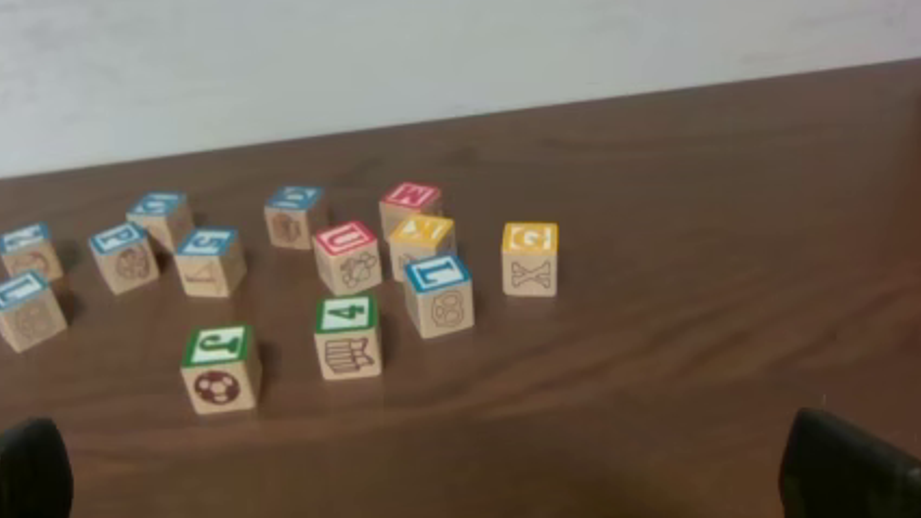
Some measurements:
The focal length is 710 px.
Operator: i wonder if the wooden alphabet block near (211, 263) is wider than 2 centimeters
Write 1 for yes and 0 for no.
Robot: 1
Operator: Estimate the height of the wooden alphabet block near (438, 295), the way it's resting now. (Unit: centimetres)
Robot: 3.2 centimeters
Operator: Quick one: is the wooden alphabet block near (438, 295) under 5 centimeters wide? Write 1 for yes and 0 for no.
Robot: 1
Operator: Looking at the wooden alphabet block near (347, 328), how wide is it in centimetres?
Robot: 3.0 centimeters
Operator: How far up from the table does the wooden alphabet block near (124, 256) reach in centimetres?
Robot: 3.2 centimeters
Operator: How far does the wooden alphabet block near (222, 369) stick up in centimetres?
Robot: 3.1 centimeters
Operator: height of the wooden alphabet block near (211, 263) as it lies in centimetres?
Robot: 3.2 centimeters
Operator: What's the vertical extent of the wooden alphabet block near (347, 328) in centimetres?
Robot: 3.2 centimeters
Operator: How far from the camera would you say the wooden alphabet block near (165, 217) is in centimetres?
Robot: 45.8 centimeters
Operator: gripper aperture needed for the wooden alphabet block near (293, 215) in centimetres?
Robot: 3.8 centimeters
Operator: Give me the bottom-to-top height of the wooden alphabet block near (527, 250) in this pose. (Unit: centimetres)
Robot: 3.2 centimeters
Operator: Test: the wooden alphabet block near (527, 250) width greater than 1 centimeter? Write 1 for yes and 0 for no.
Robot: 1
